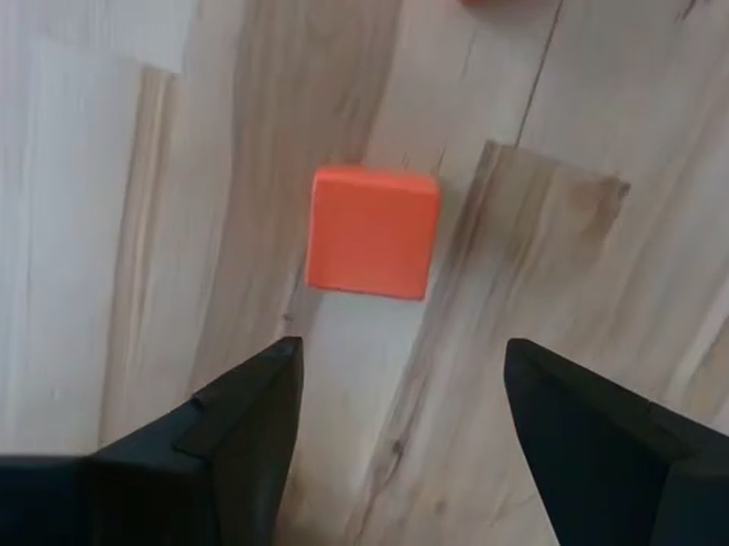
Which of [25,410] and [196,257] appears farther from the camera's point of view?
[25,410]

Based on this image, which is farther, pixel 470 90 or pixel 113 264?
pixel 113 264

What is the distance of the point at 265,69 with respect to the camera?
13.6 centimetres

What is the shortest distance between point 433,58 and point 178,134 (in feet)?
0.248

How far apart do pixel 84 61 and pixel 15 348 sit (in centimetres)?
9.8

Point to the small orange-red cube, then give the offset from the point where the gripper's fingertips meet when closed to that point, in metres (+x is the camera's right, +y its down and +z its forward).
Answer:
(371, 229), offset (-0.009, -0.031, 0.010)

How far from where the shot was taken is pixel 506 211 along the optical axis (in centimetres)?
14.3

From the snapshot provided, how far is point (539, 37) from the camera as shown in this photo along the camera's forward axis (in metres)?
0.130

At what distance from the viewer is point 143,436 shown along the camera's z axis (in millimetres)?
63

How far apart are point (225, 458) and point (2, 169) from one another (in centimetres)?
14.0

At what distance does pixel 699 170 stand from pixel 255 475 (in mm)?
141

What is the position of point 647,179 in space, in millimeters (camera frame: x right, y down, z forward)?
(80, -27, 138)

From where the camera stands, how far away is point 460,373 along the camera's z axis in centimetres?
16.0

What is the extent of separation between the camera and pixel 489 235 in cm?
14.6

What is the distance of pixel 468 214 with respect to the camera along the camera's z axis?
0.474 feet

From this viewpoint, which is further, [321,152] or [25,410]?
[25,410]

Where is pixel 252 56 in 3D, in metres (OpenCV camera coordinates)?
(-0.031, -0.060, 0.136)

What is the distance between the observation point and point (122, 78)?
0.139m
